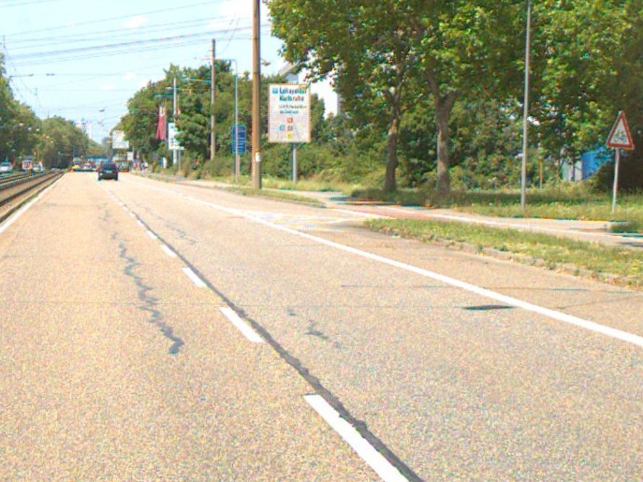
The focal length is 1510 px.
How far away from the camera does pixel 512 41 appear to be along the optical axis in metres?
50.4

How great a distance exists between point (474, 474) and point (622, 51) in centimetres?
4767

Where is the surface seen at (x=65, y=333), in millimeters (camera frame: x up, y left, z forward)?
(-796, 2275, 13422)

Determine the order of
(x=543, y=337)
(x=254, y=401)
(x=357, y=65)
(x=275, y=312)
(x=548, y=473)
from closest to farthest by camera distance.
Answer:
(x=548, y=473), (x=254, y=401), (x=543, y=337), (x=275, y=312), (x=357, y=65)

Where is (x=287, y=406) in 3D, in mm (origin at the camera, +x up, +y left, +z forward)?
(-1004, 219, 9744)

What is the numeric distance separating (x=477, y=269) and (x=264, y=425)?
1484 centimetres

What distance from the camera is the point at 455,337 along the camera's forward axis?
46.5 feet

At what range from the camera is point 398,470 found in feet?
25.8

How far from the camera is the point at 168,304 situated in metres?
16.6

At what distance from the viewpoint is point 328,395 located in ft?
33.5

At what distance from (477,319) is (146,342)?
4.08 metres

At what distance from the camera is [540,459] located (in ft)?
27.3

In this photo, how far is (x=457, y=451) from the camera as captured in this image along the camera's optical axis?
842 centimetres

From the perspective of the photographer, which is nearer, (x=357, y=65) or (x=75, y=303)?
(x=75, y=303)

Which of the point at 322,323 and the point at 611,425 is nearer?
the point at 611,425

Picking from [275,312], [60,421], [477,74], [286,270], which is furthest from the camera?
[477,74]

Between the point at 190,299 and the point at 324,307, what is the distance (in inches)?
60.5

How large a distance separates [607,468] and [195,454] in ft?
7.01

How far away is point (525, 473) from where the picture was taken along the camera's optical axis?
7976 mm

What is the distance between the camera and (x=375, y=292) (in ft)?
61.8

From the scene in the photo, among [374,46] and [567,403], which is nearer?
[567,403]

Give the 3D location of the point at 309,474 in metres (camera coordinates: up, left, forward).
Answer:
(-1.11, 0.07, 7.62)

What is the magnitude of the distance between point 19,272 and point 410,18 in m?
34.8
